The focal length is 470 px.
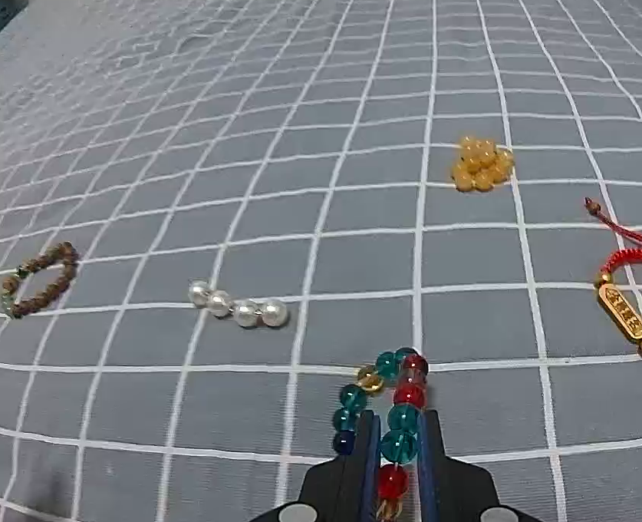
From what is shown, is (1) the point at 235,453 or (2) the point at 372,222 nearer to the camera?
(1) the point at 235,453

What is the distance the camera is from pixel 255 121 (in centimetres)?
33.3

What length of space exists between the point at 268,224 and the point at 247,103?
15.8cm

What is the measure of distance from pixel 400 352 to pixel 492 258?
6.6 cm

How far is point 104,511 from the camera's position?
0.525ft

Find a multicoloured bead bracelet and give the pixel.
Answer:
(391, 402)

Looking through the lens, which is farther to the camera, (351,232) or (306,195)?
(306,195)

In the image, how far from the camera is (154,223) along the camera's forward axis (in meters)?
0.273

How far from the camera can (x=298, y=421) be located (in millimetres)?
170

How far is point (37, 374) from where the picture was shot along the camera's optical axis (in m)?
0.214

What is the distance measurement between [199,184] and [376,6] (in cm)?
34.1

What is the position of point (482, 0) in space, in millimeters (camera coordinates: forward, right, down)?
(460, 169, -304)

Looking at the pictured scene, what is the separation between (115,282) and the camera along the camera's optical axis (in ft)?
0.805

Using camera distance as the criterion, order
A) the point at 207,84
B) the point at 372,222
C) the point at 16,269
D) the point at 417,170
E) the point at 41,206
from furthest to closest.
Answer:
1. the point at 207,84
2. the point at 41,206
3. the point at 16,269
4. the point at 417,170
5. the point at 372,222

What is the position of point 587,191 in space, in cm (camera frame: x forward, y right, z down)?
(21.7, 13.7, -4.0)

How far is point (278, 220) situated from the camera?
24.8cm

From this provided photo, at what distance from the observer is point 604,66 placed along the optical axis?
1.051 feet

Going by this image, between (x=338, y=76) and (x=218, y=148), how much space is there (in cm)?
12.0
